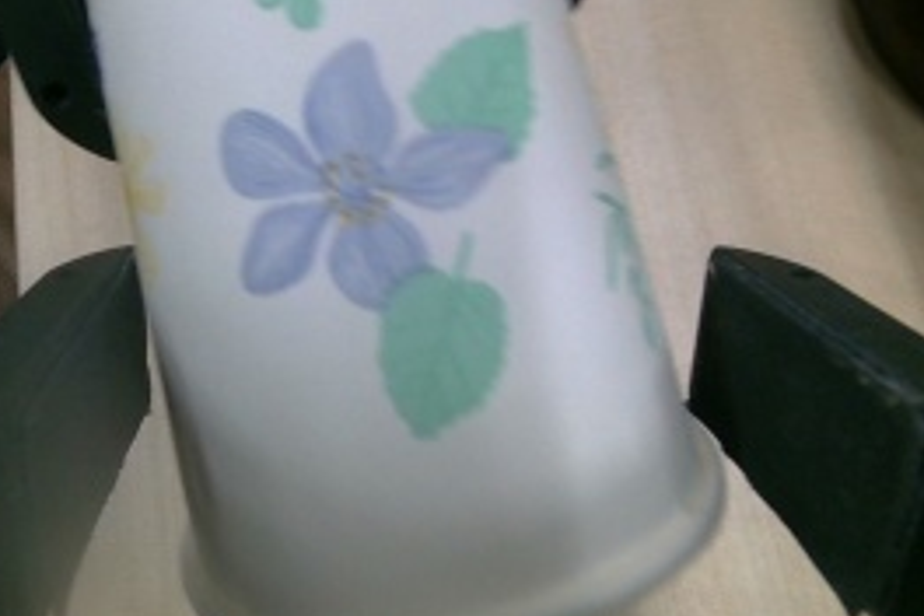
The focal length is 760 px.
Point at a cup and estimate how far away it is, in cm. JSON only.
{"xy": [449, 463], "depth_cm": 6.6}
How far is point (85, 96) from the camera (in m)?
0.087
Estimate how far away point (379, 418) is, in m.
0.066
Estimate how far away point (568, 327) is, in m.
0.068
